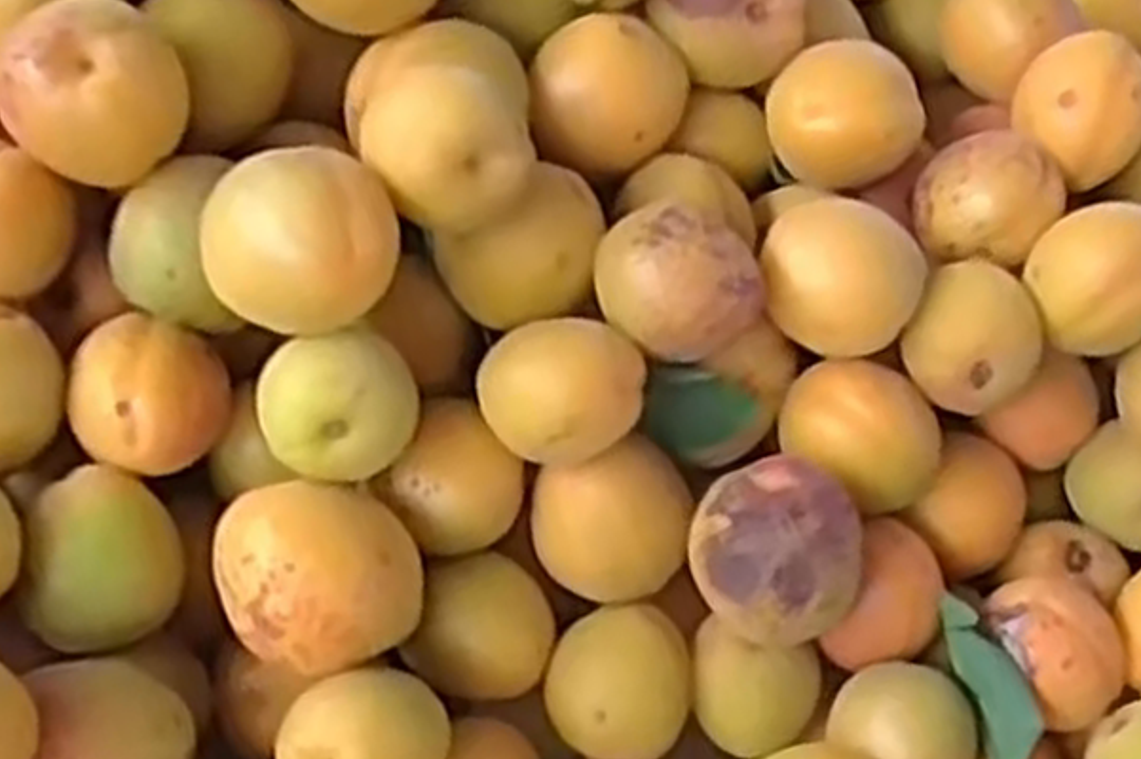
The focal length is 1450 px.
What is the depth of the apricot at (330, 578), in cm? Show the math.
Edges: (213, 578), (424, 578)
Real size ≈ 5.0 cm
Size in pixels = 424 − 213 = 211 px
Depth = focal length × real size / size in pixels = 1450 × 5.0 / 211 = 34.4 cm
